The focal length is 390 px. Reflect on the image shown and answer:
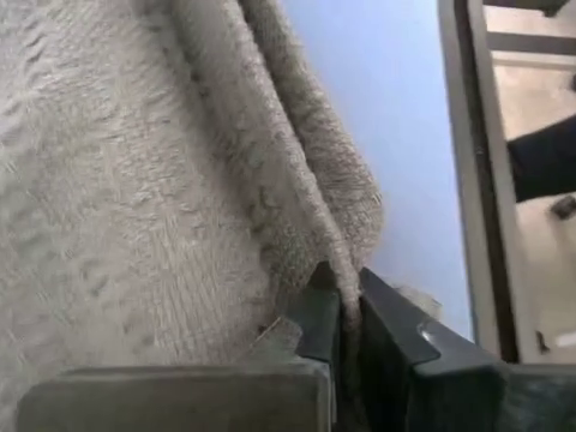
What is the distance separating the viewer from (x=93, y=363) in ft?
0.343

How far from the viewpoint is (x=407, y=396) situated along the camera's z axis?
59mm

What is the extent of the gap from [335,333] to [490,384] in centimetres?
3.6

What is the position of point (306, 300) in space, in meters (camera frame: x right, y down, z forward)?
(0.004, 0.018, 0.083)

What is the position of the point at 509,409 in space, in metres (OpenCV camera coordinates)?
(0.021, 0.018, 0.035)

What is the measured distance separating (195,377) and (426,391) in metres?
0.033

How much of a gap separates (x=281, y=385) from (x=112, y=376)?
0.051ft

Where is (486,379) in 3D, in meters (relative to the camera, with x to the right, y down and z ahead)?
(0.019, 0.016, 0.037)

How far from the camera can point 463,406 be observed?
41 mm

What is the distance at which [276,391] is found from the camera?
3.5cm

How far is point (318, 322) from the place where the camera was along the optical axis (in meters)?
0.072

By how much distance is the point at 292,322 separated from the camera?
0.073 m

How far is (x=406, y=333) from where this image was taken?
0.067m

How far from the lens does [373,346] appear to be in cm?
7.6

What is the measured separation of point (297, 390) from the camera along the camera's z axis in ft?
0.116

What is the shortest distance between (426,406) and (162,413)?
0.035m
